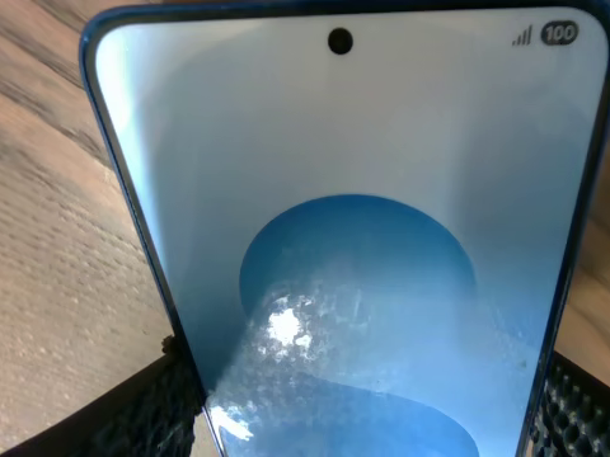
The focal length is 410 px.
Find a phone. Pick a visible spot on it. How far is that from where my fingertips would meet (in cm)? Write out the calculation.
Where the fingertips would meet: pixel (362, 375), depth: about 9.5 cm
Phone: pixel (351, 191), depth: about 6.8 cm
Forward = object depth - fingertip depth = 6.8 - 9.5 = -2.7 cm
Right of the fingertips: about -0.2 cm
Down from the fingertips: about -4.0 cm
Straight-line distance = sqrt(forward^2 + right^2 + down^2) = sqrt((-2.7)^2 + (-0.2)^2 + (-4.0)^2) = 4.8 cm
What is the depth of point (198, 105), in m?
0.063
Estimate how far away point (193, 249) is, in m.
0.074
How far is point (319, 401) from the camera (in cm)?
9.0
